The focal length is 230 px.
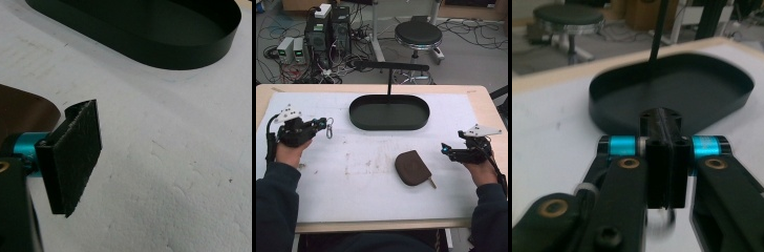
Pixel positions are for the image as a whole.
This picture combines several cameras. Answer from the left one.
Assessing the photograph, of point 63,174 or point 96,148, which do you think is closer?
point 63,174

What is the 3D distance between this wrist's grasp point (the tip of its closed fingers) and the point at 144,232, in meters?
0.068

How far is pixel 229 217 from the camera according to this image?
14.1cm

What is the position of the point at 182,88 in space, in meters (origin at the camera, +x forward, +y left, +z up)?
(0.212, -0.054, 0.036)

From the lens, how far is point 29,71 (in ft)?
0.760

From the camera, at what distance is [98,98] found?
208 mm

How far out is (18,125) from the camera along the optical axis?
15.9 centimetres

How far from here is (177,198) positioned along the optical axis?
0.151 m

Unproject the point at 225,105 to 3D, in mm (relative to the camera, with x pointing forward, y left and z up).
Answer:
(198, -91, 19)

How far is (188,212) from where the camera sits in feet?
0.477

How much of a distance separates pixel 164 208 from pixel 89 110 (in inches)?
3.33

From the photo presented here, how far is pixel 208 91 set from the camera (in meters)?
0.209

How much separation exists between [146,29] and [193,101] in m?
0.121

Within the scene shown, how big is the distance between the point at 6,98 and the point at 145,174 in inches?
4.36

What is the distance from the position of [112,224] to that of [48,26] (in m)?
0.232

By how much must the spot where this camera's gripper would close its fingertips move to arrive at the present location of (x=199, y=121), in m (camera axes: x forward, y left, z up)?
(0.079, -0.036, 0.010)

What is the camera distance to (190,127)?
185 mm

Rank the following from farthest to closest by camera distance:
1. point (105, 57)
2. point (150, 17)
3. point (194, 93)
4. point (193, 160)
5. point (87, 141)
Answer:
point (150, 17) → point (105, 57) → point (194, 93) → point (193, 160) → point (87, 141)

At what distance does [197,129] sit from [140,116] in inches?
1.92

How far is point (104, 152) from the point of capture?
17.5 centimetres

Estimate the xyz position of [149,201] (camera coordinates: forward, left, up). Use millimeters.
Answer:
(152, -16, -50)

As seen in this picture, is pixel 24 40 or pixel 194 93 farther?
pixel 24 40

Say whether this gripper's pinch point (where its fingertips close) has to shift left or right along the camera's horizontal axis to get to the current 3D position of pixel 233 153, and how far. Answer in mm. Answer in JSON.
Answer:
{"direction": "right", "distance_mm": 58}

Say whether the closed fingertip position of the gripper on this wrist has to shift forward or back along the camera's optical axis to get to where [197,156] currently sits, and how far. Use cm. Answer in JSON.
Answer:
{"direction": "forward", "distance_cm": 5.9}

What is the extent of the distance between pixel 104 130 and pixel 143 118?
34mm

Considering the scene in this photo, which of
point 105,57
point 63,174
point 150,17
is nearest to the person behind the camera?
point 63,174

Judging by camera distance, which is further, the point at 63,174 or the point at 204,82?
the point at 204,82
